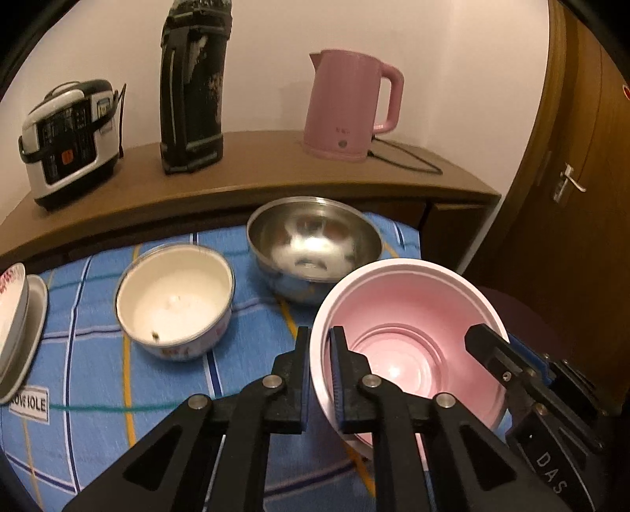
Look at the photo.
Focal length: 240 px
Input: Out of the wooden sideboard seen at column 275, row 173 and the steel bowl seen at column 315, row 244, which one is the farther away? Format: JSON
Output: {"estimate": "wooden sideboard"}
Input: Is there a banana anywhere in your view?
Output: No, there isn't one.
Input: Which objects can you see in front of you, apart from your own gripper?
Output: Several bowls, a plate, a pink kettle, a tall black container, a small black-and-white appliance and a door.
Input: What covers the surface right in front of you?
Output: A blue cloth with a checked pattern of white, dark blue, green and yellow lines covers it.
